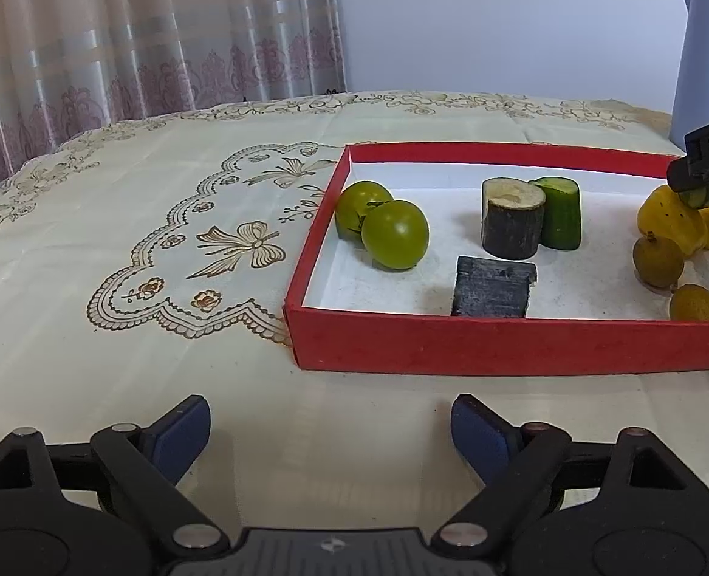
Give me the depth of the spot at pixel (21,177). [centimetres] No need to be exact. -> About 51 centimetres
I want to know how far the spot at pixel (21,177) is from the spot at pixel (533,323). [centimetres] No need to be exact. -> About 66 centimetres
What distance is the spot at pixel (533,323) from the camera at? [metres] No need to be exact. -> About 0.15 metres
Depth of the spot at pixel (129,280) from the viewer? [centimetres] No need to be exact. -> About 26 centimetres
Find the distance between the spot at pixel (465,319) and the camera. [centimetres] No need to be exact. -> About 16 centimetres
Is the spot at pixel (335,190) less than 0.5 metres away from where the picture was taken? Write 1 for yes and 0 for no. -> 1
